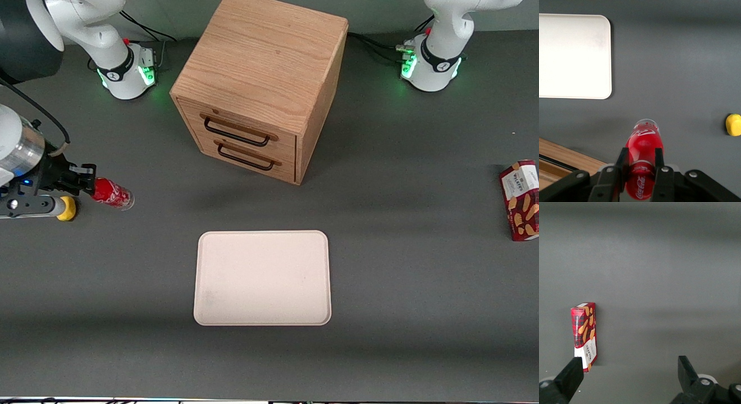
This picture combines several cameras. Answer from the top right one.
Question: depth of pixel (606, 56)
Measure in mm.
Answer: ~540 mm

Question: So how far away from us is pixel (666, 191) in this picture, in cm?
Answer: ~7.9 cm

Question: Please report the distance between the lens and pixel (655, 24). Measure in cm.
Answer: ~51.1 cm

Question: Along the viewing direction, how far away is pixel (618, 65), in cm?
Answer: ~54.4 cm

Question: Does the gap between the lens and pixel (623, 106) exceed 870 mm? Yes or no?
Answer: no

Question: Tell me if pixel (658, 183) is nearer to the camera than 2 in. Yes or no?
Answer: no

